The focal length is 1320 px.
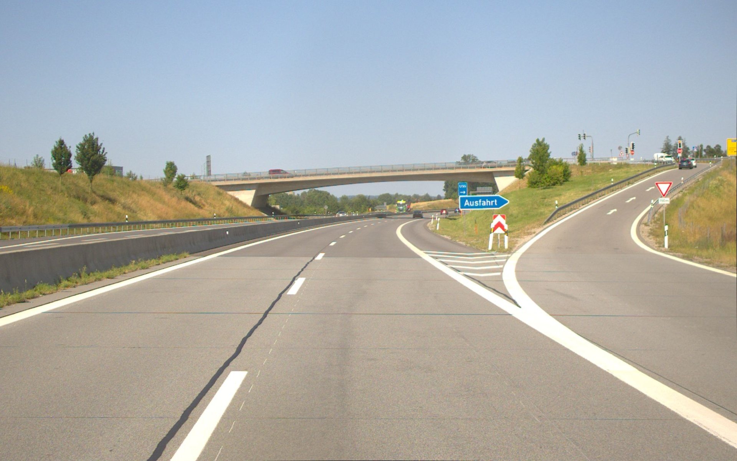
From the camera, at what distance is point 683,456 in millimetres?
8265

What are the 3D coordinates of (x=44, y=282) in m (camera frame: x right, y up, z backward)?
(-5.84, -1.03, -23.85)

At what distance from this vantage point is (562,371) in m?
12.6

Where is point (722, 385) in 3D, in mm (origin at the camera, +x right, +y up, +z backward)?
(3180, -1410, -11725)

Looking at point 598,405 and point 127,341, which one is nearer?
point 598,405

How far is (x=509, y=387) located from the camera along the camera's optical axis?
37.6ft

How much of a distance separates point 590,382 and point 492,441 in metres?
3.26

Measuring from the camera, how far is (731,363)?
13.5 meters

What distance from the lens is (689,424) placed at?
9564mm

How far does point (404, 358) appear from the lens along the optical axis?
539 inches

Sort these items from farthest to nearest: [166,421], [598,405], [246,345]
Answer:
[246,345]
[598,405]
[166,421]

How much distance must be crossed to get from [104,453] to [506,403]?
11.7ft

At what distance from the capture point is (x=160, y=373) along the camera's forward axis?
1218cm

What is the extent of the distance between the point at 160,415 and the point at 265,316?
29.6 feet

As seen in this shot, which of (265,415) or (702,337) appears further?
(702,337)

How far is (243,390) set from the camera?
1109cm

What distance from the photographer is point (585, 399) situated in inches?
421

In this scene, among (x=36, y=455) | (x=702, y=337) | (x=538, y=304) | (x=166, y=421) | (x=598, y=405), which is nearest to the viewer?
(x=36, y=455)

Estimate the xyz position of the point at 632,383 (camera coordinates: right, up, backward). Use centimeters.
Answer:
(239, -141, -1180)

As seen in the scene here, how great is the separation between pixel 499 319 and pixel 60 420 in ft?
32.6

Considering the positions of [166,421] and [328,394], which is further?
[328,394]

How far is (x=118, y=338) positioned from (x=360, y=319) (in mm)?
4002

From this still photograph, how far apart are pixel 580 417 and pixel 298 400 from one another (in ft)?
7.43
